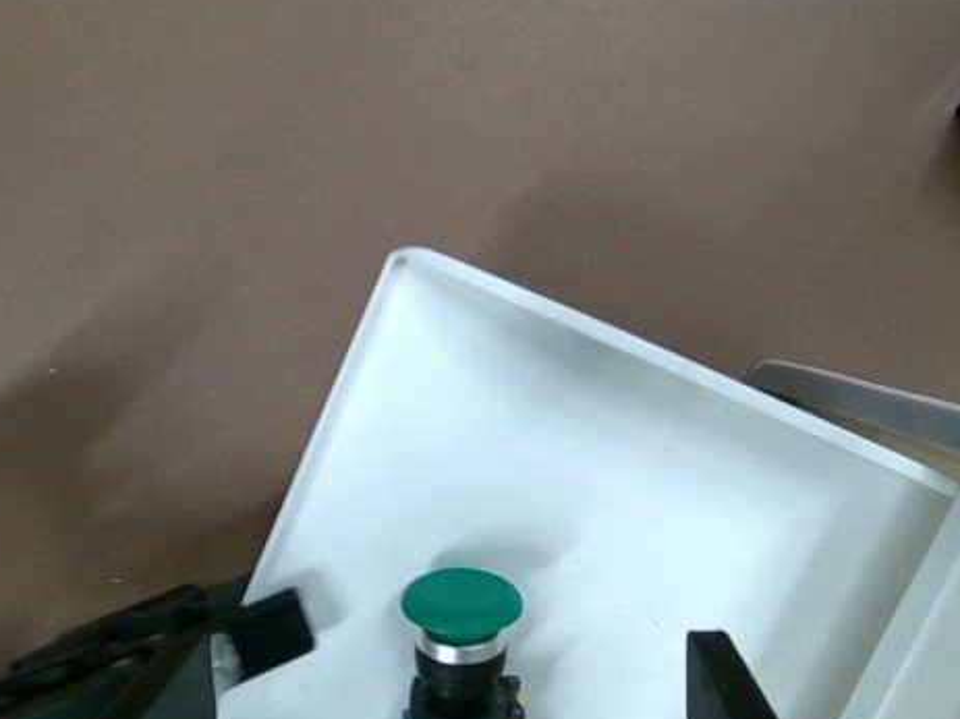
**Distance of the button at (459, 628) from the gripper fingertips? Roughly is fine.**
8 centimetres.

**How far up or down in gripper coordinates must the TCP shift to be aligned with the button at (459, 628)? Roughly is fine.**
3 centimetres down.

